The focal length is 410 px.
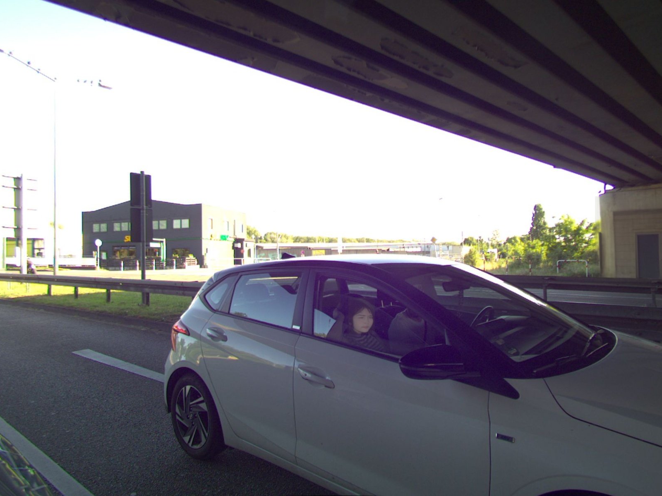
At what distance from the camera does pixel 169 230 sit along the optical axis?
48.9m

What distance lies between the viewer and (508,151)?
14.5 meters

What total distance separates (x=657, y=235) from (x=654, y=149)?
7.33 m

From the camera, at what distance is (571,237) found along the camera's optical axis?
1945 inches

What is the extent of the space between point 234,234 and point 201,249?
24.1 ft

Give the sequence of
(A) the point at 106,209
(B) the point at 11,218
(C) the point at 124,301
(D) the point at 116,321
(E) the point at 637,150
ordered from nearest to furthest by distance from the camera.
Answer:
(D) the point at 116,321 < (C) the point at 124,301 < (E) the point at 637,150 < (B) the point at 11,218 < (A) the point at 106,209

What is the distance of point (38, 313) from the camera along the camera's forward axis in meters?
11.2

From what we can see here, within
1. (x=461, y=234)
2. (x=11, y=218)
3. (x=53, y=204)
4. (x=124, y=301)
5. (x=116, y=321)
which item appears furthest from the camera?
(x=461, y=234)

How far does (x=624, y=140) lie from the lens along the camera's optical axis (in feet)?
52.0

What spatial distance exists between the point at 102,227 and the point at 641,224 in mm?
54580

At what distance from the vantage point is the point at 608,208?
21.4 metres

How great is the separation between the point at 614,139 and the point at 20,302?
20.8 meters

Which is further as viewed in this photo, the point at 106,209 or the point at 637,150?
the point at 106,209

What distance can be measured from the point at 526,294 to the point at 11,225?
2506 centimetres

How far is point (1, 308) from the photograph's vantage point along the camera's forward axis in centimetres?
1250

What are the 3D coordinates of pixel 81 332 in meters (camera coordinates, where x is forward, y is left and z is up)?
(8.15, 4.91, -1.62)

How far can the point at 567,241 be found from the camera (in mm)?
48450

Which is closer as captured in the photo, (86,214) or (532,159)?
(532,159)

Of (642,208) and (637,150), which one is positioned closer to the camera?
(637,150)

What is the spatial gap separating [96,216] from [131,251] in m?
6.17

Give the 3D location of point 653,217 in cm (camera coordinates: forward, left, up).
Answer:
(2000, -1570, 144)

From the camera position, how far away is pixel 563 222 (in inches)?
1929

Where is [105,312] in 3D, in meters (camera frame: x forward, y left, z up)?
(9.78, 5.32, -1.48)
